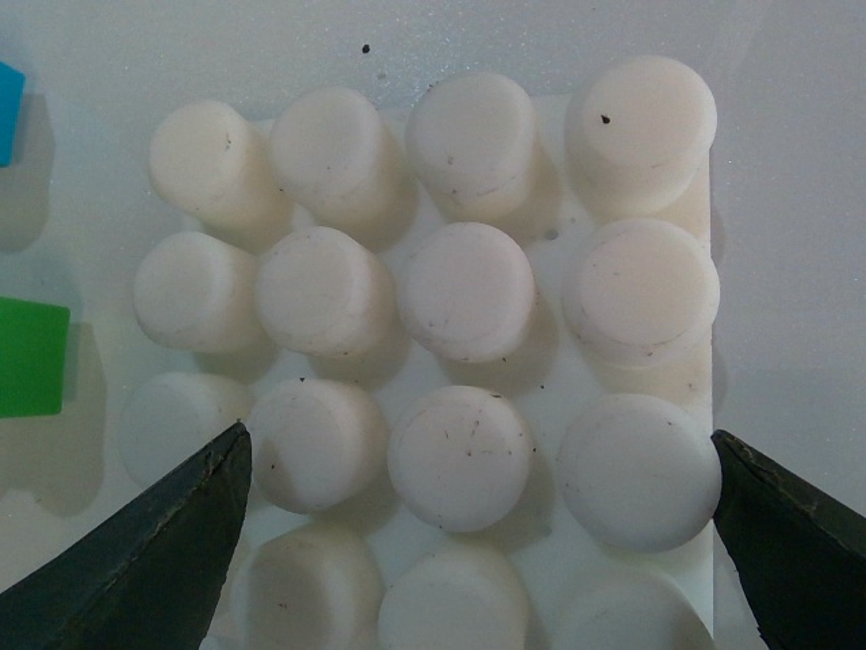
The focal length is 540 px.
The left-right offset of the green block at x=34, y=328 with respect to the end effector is 11.6 cm left.
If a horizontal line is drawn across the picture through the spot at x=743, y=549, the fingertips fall above it.
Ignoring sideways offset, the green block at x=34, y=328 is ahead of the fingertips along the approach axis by 5.0 cm.
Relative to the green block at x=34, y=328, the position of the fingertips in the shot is lower.
